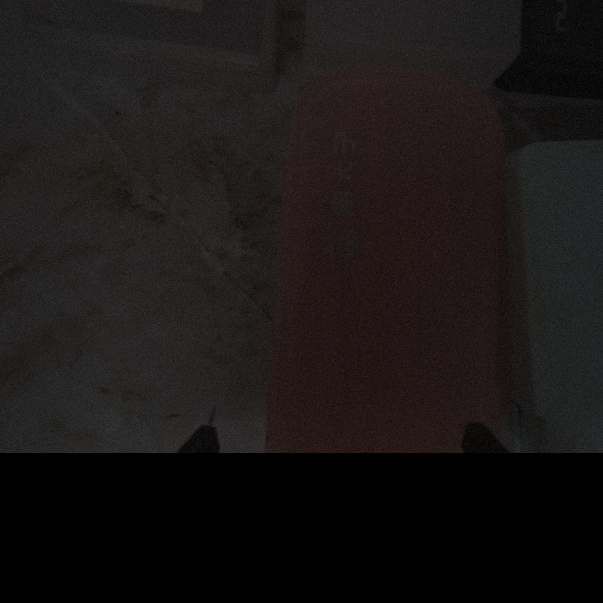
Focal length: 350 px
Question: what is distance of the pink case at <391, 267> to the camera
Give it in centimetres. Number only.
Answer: 10.8

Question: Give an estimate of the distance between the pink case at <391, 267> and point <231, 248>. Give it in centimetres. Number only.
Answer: 5.8

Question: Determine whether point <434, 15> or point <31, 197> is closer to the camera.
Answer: point <434, 15>

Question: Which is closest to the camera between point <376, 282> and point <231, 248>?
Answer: point <376, 282>

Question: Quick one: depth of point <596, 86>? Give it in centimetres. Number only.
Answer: 11.9

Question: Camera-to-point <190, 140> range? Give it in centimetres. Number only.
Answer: 13.4

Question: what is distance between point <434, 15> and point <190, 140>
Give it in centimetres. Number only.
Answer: 9.1

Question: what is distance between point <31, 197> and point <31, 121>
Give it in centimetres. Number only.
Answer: 2.4

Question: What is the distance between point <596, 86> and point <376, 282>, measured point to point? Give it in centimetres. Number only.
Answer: 10.6

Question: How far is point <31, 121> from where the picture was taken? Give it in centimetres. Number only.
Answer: 13.7

